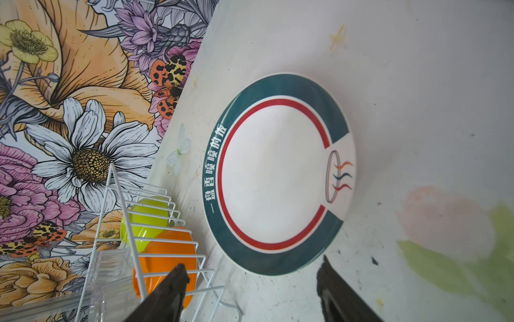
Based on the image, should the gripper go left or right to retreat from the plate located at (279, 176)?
left
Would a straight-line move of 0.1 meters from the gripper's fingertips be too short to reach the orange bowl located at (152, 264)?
Yes
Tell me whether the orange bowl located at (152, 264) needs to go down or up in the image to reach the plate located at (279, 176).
up
